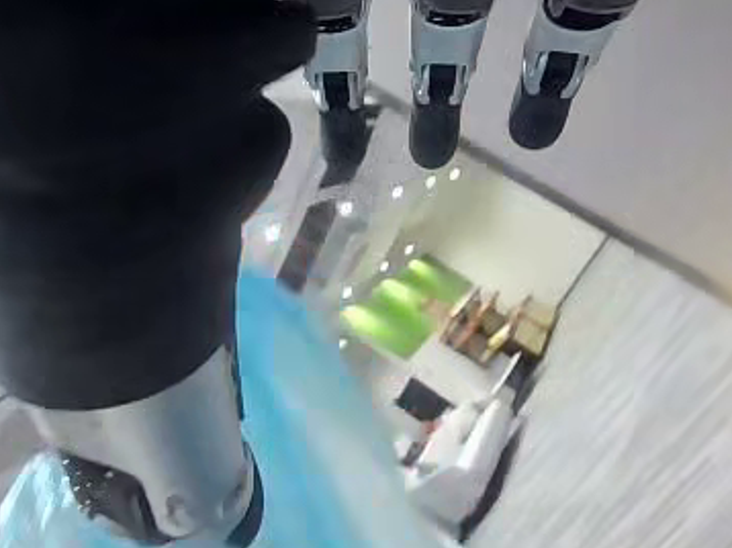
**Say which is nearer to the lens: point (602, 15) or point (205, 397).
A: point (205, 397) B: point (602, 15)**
A

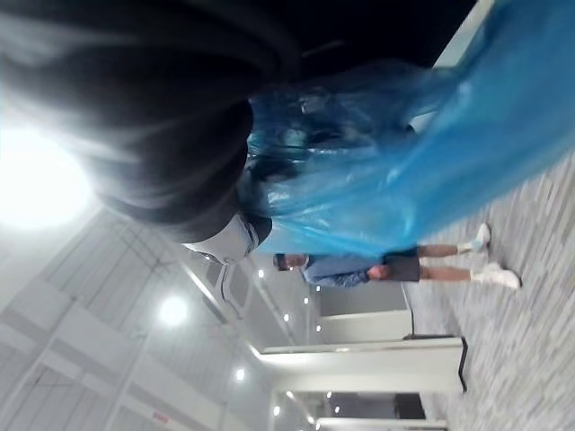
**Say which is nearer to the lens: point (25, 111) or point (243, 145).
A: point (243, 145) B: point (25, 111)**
B

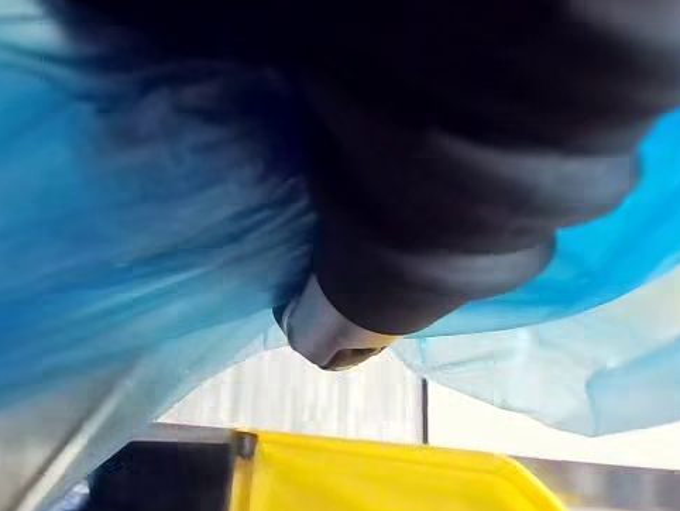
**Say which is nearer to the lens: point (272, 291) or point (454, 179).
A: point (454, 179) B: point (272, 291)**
A

